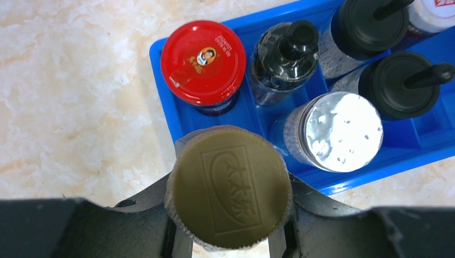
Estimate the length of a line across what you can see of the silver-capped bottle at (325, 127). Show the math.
True span: about 5.6 cm
Opposite edges: (311, 101), (349, 171)
Span in pixels = sqrt((349 - 311)^2 + (171 - 101)^2) = 80 px
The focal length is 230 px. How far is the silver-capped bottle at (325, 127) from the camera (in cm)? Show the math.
Depth = focal length * true span / span in pixels = 230 * 5.6 / 80 = 16.1 cm
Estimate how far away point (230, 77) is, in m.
0.176
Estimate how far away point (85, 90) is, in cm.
31.4
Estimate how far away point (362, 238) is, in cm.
6.3
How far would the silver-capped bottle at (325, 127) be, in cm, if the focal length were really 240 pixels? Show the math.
Depth = focal length * true span / span in pixels = 240 * 5.6 / 80 = 16.8 cm
